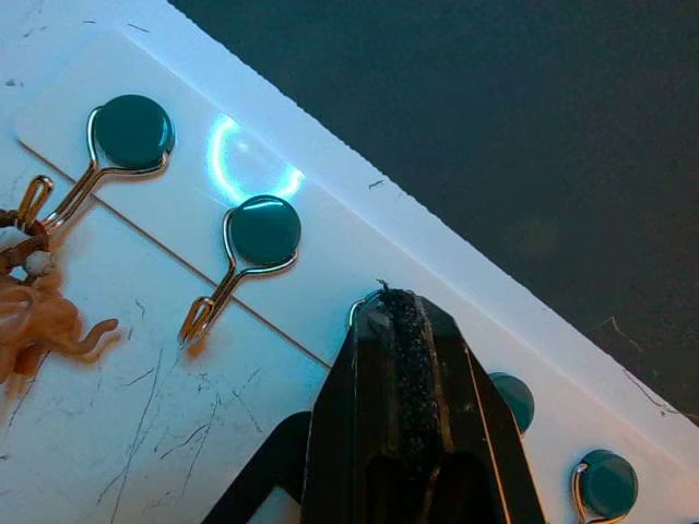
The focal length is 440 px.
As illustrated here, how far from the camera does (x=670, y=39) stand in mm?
157

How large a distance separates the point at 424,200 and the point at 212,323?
0.07m

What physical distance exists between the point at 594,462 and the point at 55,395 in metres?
0.14

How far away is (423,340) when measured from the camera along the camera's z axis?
0.08m

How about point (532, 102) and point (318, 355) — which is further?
point (532, 102)

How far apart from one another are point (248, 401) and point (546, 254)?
96 mm

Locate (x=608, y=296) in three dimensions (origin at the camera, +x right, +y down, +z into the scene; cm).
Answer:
(7.9, 1.4, 13.5)

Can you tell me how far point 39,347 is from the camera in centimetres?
10.3

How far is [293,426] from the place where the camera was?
7.7cm

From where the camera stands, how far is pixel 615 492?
12.1 cm

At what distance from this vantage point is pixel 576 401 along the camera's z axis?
4.88 inches

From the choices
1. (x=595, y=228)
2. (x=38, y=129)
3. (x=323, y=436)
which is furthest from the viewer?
(x=595, y=228)

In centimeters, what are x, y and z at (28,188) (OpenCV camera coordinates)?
(-8.0, -1.5, 10.7)

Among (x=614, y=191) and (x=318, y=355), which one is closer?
(x=318, y=355)

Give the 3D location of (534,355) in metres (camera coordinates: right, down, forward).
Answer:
(0.052, 0.030, 0.124)

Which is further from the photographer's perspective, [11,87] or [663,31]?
[663,31]

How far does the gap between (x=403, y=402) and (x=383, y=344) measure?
13mm

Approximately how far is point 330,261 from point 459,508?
0.219ft

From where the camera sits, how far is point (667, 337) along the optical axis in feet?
0.45

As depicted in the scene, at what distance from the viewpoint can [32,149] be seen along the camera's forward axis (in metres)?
0.11

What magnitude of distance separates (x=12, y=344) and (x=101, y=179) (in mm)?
43

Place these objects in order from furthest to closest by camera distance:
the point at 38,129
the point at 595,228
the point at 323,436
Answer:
1. the point at 595,228
2. the point at 38,129
3. the point at 323,436

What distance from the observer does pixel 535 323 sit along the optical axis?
12.7 cm
